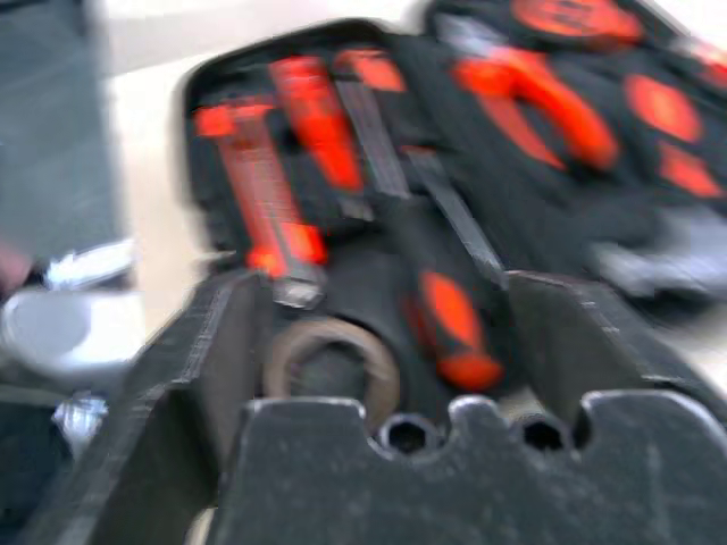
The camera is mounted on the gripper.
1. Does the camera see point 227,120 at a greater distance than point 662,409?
Yes.
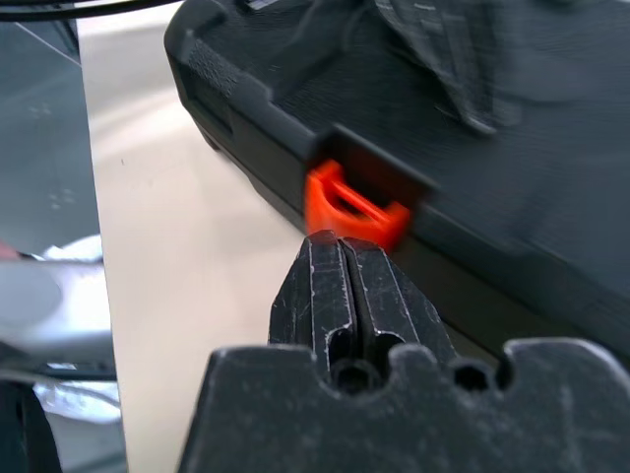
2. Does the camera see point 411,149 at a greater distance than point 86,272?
No.
